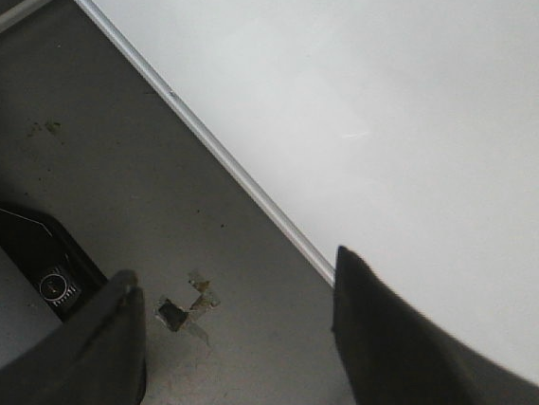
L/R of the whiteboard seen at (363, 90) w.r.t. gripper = Right
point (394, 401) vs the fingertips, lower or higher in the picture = Lower
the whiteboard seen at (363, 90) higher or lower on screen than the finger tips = Higher
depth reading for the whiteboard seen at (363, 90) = 349 mm
